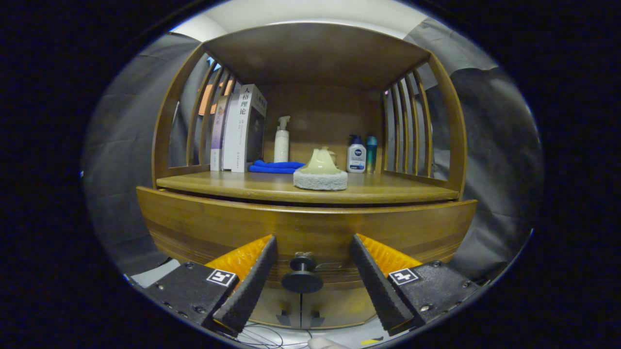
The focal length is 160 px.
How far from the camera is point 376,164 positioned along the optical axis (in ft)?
1.732

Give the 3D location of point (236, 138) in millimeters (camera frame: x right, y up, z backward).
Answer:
(-195, 109, -341)

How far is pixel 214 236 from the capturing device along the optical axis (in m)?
0.137

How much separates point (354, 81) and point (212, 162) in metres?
0.542

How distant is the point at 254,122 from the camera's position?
0.385 m

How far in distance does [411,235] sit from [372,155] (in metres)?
0.402

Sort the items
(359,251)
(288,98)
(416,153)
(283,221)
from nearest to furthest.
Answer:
(359,251) → (283,221) → (416,153) → (288,98)

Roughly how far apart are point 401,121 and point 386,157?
0.519 ft

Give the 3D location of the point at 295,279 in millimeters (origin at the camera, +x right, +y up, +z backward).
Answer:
(-17, -100, -103)

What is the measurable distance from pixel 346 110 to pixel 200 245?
583 mm

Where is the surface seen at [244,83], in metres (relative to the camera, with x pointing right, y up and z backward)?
(-0.265, 0.405, -0.438)

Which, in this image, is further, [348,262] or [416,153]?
[416,153]

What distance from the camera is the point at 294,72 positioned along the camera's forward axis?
1.313 feet

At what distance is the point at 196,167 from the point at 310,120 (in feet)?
1.296

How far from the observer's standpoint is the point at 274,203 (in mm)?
169

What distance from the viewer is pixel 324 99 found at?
19.56 inches

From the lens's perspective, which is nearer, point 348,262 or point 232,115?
point 348,262

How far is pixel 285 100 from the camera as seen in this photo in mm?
491

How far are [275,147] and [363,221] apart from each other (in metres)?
0.397

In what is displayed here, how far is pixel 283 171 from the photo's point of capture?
0.366 meters

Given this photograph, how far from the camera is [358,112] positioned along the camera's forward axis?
506 millimetres

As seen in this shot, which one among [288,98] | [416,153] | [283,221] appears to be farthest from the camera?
[288,98]

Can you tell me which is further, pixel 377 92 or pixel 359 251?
pixel 377 92
